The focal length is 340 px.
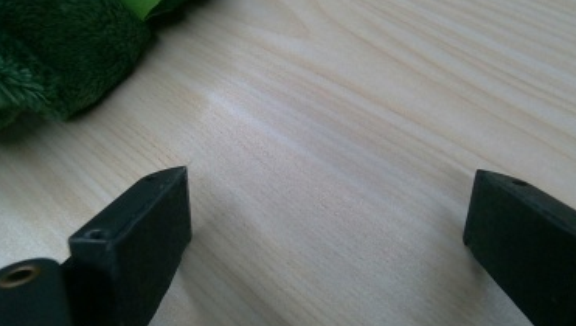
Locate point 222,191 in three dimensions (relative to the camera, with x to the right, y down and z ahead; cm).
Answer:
(-2.1, 0.9, 11.0)

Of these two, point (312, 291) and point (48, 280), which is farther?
point (312, 291)

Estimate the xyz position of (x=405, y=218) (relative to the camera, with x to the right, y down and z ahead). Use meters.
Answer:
(0.036, 0.017, 0.103)

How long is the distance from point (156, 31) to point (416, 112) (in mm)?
113

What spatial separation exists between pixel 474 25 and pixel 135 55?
0.142m

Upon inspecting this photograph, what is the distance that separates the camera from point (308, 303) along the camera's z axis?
9.3 centimetres

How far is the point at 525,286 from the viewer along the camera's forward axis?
2.68 inches

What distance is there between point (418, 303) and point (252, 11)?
0.132 metres

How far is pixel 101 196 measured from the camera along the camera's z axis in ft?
0.361

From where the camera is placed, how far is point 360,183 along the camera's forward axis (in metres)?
0.109

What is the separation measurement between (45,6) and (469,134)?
143 millimetres

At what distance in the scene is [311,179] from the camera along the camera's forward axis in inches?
4.36

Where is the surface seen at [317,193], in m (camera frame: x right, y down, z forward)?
(0.010, 0.010, 0.108)

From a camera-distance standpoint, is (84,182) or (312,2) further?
(312,2)

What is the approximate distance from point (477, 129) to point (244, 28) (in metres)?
0.101

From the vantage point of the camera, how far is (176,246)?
8.0 centimetres

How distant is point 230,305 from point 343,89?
0.084 meters

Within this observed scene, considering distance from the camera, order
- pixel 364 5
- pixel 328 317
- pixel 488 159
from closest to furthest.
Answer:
pixel 328 317 < pixel 488 159 < pixel 364 5

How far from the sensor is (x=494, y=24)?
0.143 m

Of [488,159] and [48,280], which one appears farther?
[488,159]

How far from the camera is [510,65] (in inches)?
5.17

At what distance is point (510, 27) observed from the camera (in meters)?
0.142

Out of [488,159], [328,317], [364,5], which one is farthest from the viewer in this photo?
[364,5]
